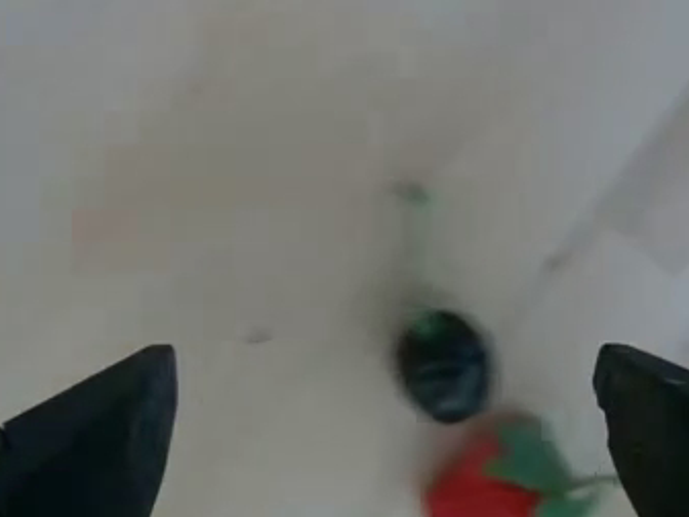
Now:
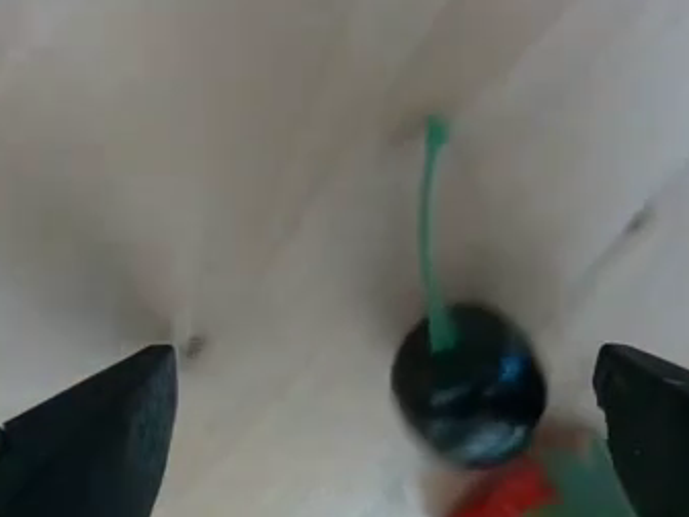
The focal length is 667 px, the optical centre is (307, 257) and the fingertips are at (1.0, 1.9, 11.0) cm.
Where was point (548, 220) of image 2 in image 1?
[494, 256]
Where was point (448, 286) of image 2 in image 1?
[429, 300]
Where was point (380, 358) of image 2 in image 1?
[379, 353]
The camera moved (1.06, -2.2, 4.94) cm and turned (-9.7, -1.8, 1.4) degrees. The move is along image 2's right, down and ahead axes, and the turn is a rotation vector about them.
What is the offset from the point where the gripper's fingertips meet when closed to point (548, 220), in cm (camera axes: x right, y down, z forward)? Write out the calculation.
Same point in image 1: (494, 256)
Lens distortion: small
Corrected for the turn = (494, 256) rotated by (9.7, 1.8, -1.4) degrees = (518, 136)
Shift in y = 136 − 220 = -84 px
Pixels from centre = 136 − 257 = -121 px
Depth = (focal length × move down − pixels from centre × move ahead) ÷ shift = (667 × (-2.2) − (-121) × 4.94) ÷ (-84) = (-1467.4 − (-597.74)) ÷ (-84) = -869.66 ÷ (-84) = 10.4 cm
Right of the camera = (x − centre x) × depth ÷ focal length = (548 − 307) × 10.4 ÷ 667 = 3.8 cm
Down from the camera = (y − centre y) × depth ÷ focal length = (220 − 257) × 10.4 ÷ 667 = -0.6 cm
Offset = (right, down, depth) − fingertips = (3.8, -0.6, 10.4) − (1.0, 1.9, 11.0) = (2.8, -2.5, -0.6) cm
Between the fingers? no
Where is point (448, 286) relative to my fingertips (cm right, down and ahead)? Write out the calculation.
Same point in image 1: (429, 300)
Lens distortion: small
Corrected for the turn = (429, 300) rotated by (9.7, 1.8, -1.4) degrees = (451, 183)
Shift in y = 183 − 286 = -103 px
Pixels from centre = 183 − 257 = -74 px
Depth = (focal length × move down − pixels from centre × move ahead) ÷ shift = (667 × (-2.2) − (-74) × 4.94) ÷ (-103) = (-1467.4 − (-365.56)) ÷ (-103) = -1101.84 ÷ (-103) = 10.7 cm
Right of the camera = (x − centre x) × depth ÷ focal length = (448 − 307) × 10.7 ÷ 667 = 2.3 cm
Down from the camera = (y − centre y) × depth ÷ focal length = (286 − 257) × 10.7 ÷ 667 = 0.5 cm
Offset = (right, down, depth) − fingertips = (2.3, 0.5, 10.7) − (1.0, 1.9, 11.0) = (1.3, -1.4, -0.3) cm
Between the fingers? maybe
